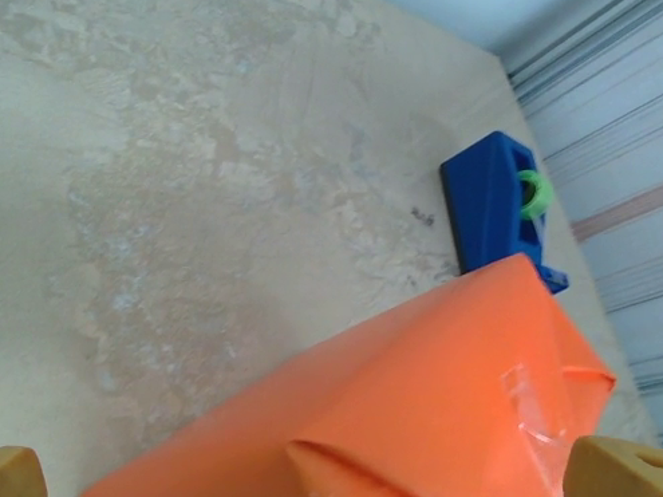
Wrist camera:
1. Who's closer to the camera, the spot at <68, 494> or the spot at <505, 38>?
the spot at <68, 494>
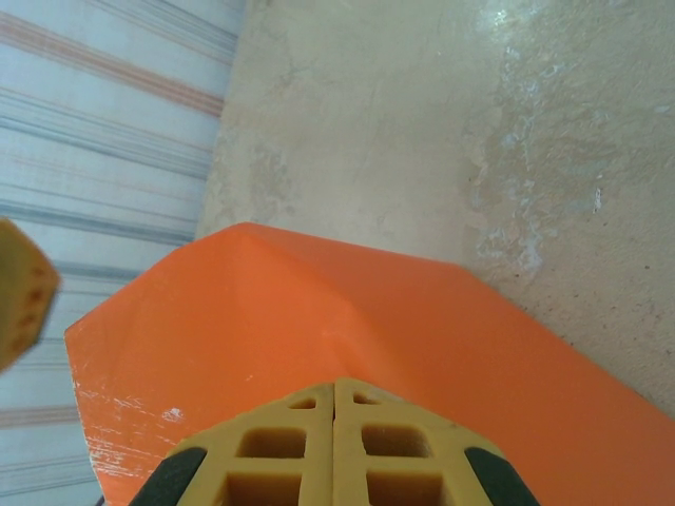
2. Who's closer to the camera, the spot at <609, 430> or the spot at <216, 22>?
the spot at <609, 430>
